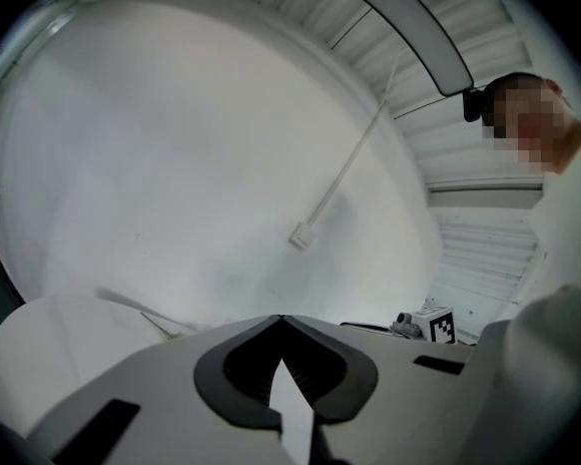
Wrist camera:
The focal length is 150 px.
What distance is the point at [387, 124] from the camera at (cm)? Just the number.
90.8
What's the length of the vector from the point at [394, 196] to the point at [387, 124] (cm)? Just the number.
56.9
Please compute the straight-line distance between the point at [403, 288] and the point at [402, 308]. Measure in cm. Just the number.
23.2
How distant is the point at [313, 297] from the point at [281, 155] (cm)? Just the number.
65.0
